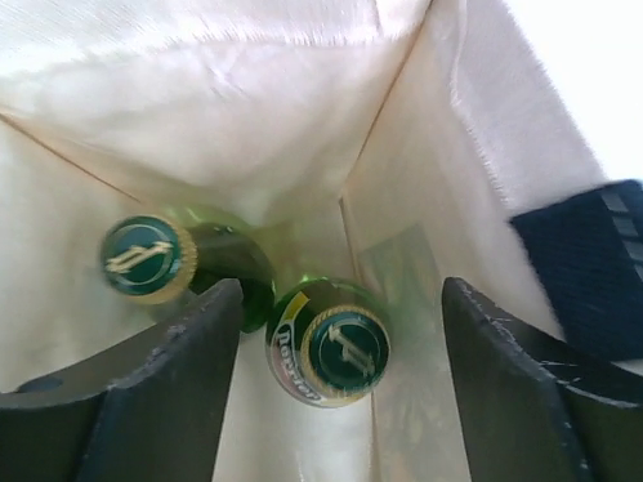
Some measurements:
<question>How much distance separates the camera from the spot at x=271, y=217, in millimetres? Return JSON.</question>
<answer>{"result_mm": 271}</answer>
<question>Now determine: the spot at x=477, y=175 or the spot at x=197, y=277, which is farther from the camera? Return JSON.</question>
<answer>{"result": "spot at x=197, y=277"}</answer>
<question>Please report the distance between the lens and the spot at x=445, y=476. Give it in millimetres. Return JSON.</question>
<answer>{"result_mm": 229}</answer>
<question>please estimate depth for the spot at x=608, y=226
Give it in millimetres. Return JSON.</question>
<answer>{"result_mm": 97}</answer>
<question>Pick the farther one: the spot at x=79, y=170 or the spot at x=492, y=389. Return JSON.</question>
<answer>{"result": "spot at x=79, y=170"}</answer>
